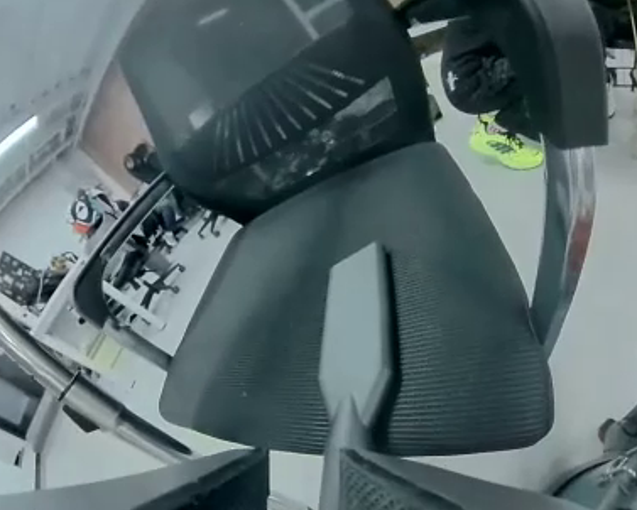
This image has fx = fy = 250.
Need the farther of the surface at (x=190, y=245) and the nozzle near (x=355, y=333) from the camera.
surface at (x=190, y=245)

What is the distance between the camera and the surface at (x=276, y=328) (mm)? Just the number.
297

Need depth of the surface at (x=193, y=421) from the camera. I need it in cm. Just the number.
26.4

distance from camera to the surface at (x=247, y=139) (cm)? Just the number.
46.6

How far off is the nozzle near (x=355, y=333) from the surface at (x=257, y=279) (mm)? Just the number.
233

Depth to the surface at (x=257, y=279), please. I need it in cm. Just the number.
39.8

